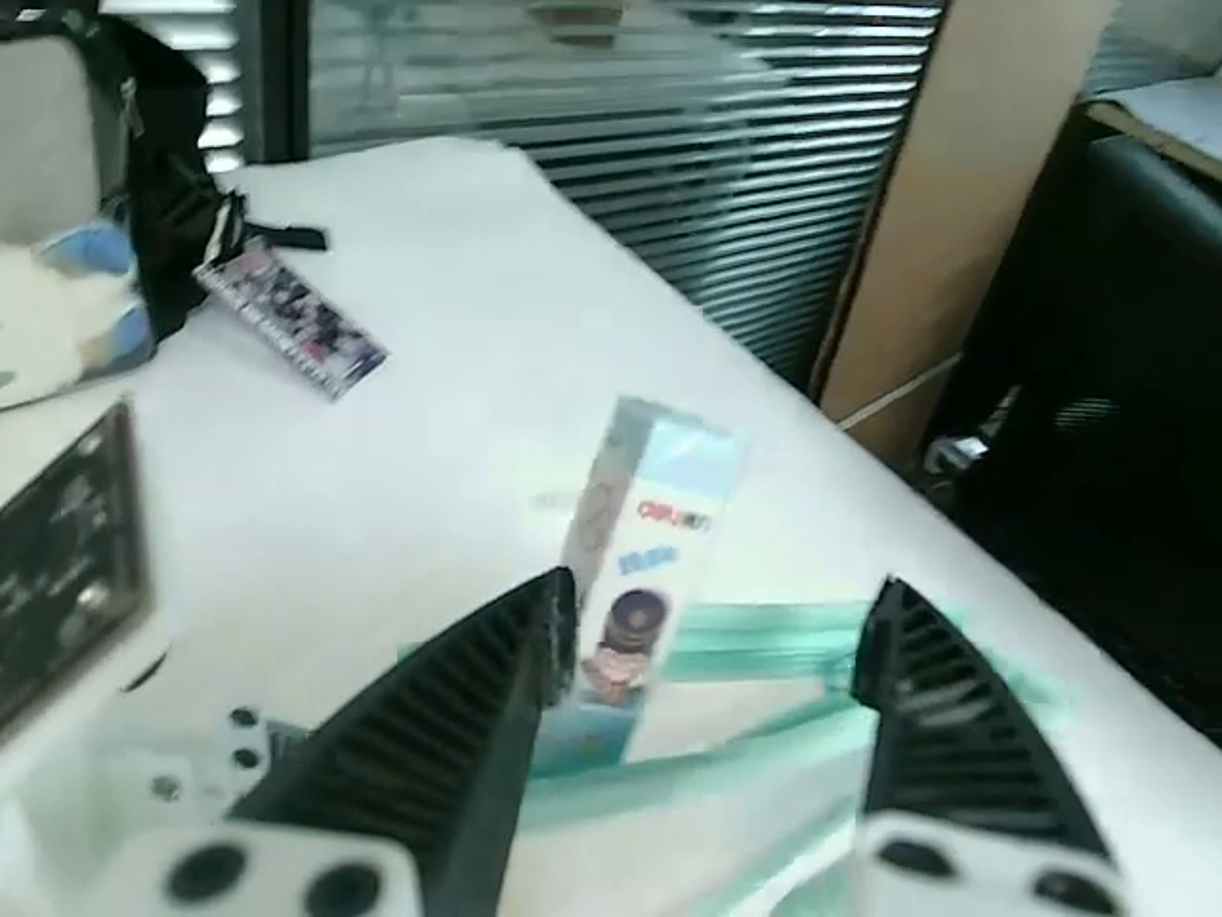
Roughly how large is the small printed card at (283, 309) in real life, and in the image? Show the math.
Actual size ≈ 9.6 cm
Edges: (227, 261), (364, 377)
Size in the image = sqrt((364 - 227)^2 + (377 - 261)^2) = 180 px
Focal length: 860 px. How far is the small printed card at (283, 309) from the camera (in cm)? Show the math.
Distance = focal length * actual size / size in the image = 860 * 9.6 / 180 = 45.9 cm
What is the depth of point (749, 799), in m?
0.355
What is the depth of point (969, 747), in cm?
9.3
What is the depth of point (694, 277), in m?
1.021
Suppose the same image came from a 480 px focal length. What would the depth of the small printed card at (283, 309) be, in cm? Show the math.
Distance = focal length * actual size / size in the image = 480 * 9.6 / 180 = 25.6 cm
